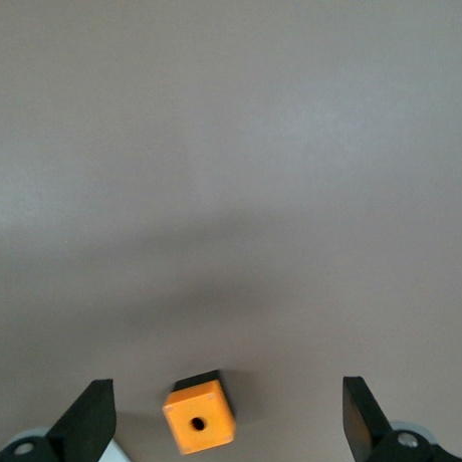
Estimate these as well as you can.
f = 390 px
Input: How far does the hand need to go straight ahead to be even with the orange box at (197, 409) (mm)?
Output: 333 mm
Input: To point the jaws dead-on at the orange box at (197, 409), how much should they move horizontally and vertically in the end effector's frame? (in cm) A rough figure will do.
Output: left by 6 cm; down by 20 cm
